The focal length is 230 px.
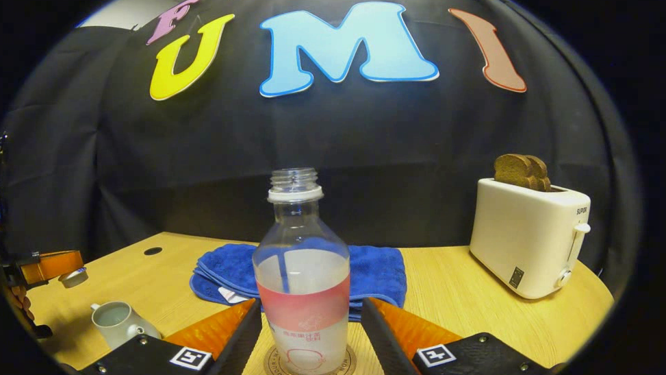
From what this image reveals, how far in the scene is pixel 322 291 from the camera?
0.308 feet

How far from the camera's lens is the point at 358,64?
350 mm

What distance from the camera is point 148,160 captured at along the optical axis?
0.46 meters

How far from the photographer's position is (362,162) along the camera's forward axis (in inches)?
14.97

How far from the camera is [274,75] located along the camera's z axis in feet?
1.24

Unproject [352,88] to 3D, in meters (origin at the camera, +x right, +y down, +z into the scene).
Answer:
(0.040, -0.204, 0.360)

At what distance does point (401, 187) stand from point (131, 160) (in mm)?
761

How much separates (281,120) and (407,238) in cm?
35.1

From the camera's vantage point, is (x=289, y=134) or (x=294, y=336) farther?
(x=289, y=134)

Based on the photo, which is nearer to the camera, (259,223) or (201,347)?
(201,347)

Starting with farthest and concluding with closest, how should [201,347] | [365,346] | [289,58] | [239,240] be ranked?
[239,240], [289,58], [365,346], [201,347]

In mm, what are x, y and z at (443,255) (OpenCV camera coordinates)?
(210, 135, 353)

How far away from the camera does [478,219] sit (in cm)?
31.5

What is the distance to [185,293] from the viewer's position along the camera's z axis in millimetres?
246

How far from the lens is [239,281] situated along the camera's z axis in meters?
0.25

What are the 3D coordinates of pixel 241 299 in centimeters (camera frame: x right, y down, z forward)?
(-11.6, 16.2, 23.1)

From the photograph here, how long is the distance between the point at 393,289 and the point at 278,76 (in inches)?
17.61

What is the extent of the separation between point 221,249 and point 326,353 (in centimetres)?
29.1

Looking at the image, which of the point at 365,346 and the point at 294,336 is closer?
the point at 294,336

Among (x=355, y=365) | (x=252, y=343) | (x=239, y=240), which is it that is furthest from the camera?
(x=239, y=240)

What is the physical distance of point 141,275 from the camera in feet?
0.92

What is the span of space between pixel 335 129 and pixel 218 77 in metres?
0.32

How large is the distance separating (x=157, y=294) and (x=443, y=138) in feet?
1.88
